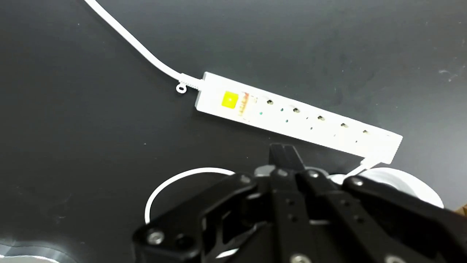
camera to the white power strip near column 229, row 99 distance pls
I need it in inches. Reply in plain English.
The depth of the white power strip near column 229, row 99 is 14 in.
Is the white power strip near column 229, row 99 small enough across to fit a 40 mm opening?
no
